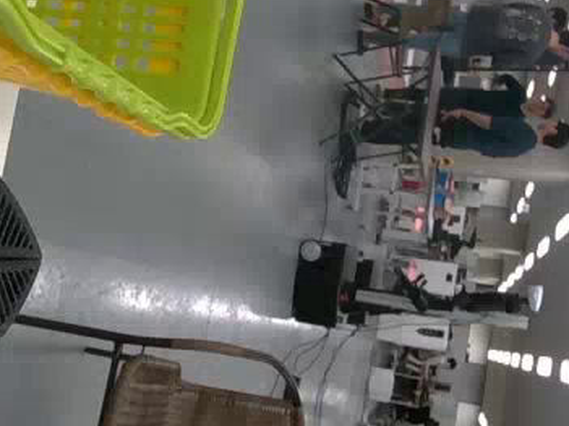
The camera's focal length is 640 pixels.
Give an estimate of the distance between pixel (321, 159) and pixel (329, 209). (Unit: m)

Around 0.58 metres

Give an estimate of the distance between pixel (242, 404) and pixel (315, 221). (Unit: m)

Around 3.17 metres

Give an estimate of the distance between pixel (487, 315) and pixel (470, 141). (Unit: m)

Around 2.00 metres

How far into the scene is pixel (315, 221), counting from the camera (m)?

Around 4.86 metres

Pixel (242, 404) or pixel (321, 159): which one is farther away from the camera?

Pixel (321, 159)

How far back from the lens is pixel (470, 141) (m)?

Around 5.79 metres

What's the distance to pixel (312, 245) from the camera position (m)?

Around 4.48 metres

